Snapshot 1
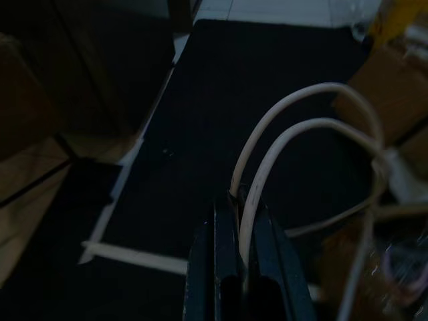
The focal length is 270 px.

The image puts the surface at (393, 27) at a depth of 103.9 cm.
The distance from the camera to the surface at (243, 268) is 7.2 cm.
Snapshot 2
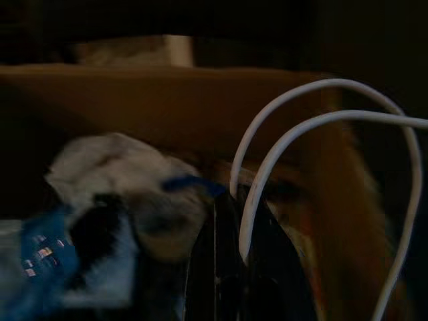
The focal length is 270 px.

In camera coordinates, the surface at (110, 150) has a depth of 39.7 cm.
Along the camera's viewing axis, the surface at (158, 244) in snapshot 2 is 28.1 cm out.
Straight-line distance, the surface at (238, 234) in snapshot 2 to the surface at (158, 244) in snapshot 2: 22.5 cm.
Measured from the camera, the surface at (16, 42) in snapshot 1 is 40.8 cm away.
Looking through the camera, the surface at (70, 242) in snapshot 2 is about 28.3 cm away.
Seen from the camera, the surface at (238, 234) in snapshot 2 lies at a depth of 7.7 cm.
